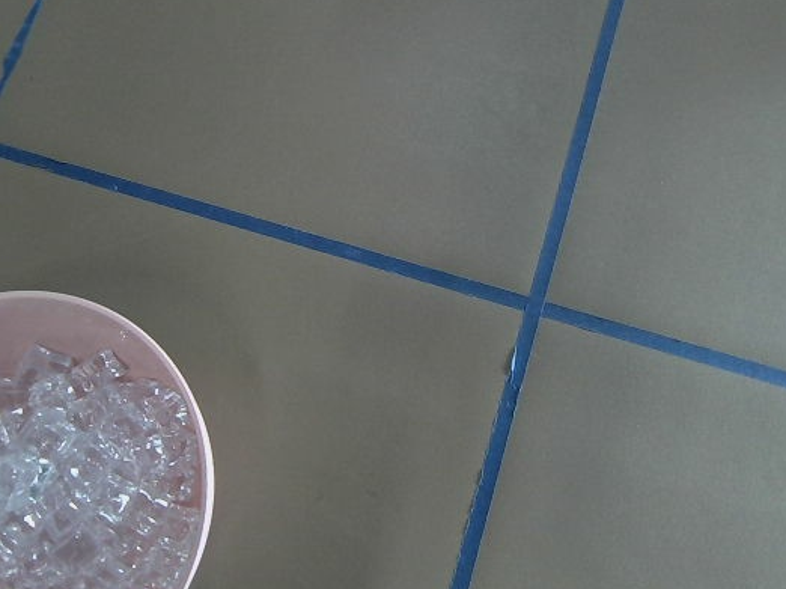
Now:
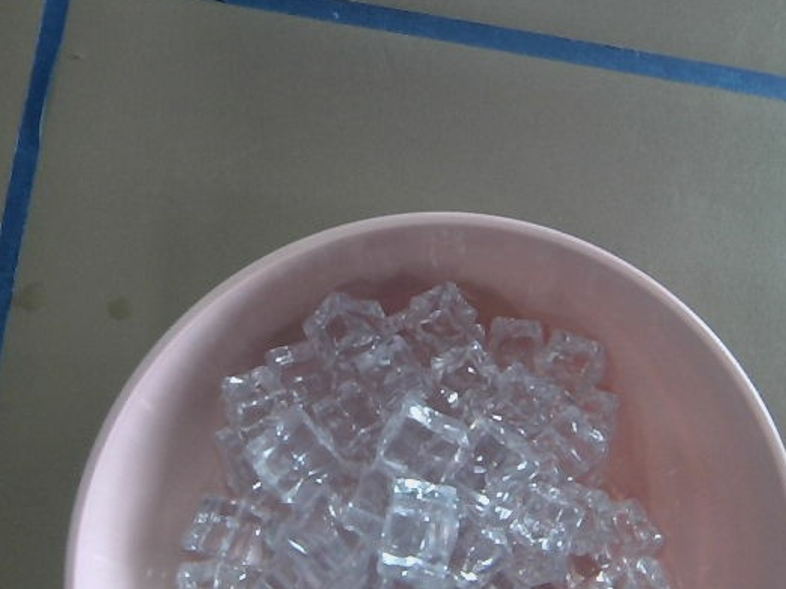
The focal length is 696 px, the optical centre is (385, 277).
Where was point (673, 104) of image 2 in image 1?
[315, 265]
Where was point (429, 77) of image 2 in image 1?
[164, 230]
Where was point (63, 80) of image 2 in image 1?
out of view
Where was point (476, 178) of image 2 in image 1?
[178, 296]
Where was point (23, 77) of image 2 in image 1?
out of view
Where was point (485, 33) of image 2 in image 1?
[204, 208]
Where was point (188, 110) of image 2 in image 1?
[14, 232]
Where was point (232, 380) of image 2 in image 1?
out of view
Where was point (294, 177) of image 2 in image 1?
[65, 280]
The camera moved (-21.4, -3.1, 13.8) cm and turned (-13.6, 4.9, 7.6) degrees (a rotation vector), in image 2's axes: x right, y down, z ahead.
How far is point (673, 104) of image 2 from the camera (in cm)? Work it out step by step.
Same point in image 1: (315, 265)
Lens distortion: small
With the camera's turn undone = (315, 265) rotated by (13.6, -4.9, -7.6) degrees = (239, 109)
Shift in x = 239 − 673 = -434 px
Pixels from centre = 239 − 385 = -146 px
Depth = (focal length × move right − pixels from centre × move ahead) ÷ shift = (696 × (-21.4) − (-146) × 13.8) ÷ (-434) = (-14894.4 − (-2014.8)) ÷ (-434) = -12879.6 ÷ (-434) = 29.7 cm
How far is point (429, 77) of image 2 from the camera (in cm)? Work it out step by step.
Same point in image 1: (164, 230)
Lens distortion: small
With the camera's turn undone = (164, 230) rotated by (13.6, -4.9, -7.6) degrees = (69, 91)
Shift in x = 69 − 429 = -360 px
Pixels from centre = 69 − 385 = -316 px
Depth = (focal length × move right − pixels from centre × move ahead) ÷ shift = (696 × (-21.4) − (-316) × 13.8) ÷ (-360) = (-14894.4 − (-4360.8)) ÷ (-360) = -10533.6 ÷ (-360) = 29.3 cm
